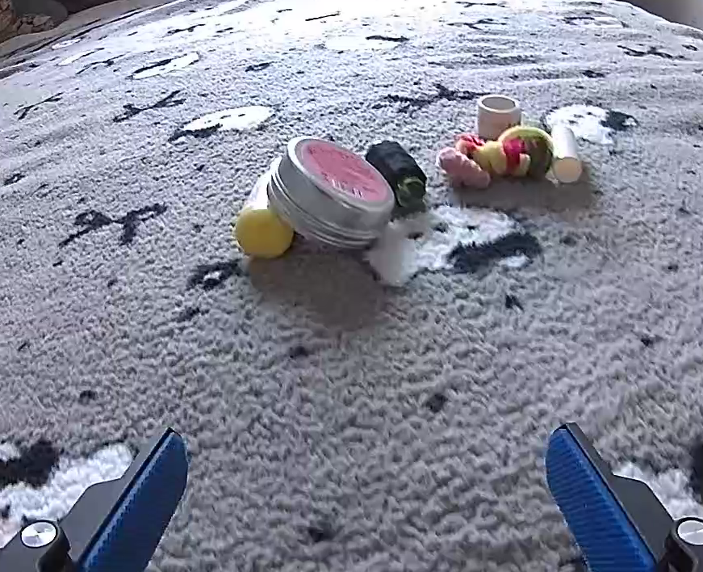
Is it the case that the bed at (369, 439) is closer to the camera than the crumpled white scrap at (395, 254)? Reply YES or NO. YES
camera to the round tin at (329, 191) distance pls
Give it in m. 0.237m
Order the colourful wrapper at (502, 152) and the yellow ball at (264, 233) by distance to the camera: which is closest? the yellow ball
Estimate how far from the lens the spot at pixel (115, 143) is. Give it in m. 0.418m
I'd like to know which is nearer the camera: the spot at pixel (201, 23) or the spot at pixel (364, 229). the spot at pixel (364, 229)
What's the 3D distance the spot at pixel (102, 18) to the yellow ball at (264, 233), in m? 1.303m
